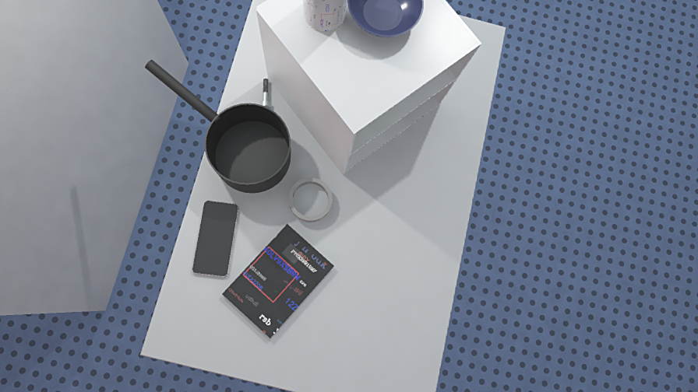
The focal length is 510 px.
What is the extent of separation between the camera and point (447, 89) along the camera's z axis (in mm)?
1095

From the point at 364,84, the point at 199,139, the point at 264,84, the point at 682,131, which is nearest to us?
the point at 364,84

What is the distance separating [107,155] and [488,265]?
1.317 metres

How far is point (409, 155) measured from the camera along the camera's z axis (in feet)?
3.760

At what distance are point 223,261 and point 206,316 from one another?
4.51 inches

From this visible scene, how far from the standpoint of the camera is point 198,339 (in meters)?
1.033

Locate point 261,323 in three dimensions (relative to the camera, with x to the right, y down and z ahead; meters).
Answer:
(-0.177, 0.257, 1.036)

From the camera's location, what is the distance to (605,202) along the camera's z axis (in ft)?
6.416

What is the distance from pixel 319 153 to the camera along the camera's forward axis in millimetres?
1130

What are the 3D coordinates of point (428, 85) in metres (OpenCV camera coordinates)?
(0.160, -0.222, 1.028)

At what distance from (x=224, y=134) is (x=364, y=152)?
0.308 meters

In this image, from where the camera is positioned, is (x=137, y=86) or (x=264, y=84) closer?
(x=264, y=84)

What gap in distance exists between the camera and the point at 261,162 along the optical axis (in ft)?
3.649

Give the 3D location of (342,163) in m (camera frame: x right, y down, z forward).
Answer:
(-0.014, -0.067, 1.059)

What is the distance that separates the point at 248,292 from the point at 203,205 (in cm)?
20.4

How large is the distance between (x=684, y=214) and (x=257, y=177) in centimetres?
172.1

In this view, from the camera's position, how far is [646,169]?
78.61 inches

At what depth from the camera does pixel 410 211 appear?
3.676ft

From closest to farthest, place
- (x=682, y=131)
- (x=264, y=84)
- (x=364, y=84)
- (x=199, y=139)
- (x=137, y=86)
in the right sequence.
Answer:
(x=364, y=84) → (x=264, y=84) → (x=137, y=86) → (x=199, y=139) → (x=682, y=131)

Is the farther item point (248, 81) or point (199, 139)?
point (199, 139)

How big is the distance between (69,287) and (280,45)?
0.996m

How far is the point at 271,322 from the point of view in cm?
103.7

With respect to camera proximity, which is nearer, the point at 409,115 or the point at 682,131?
the point at 409,115
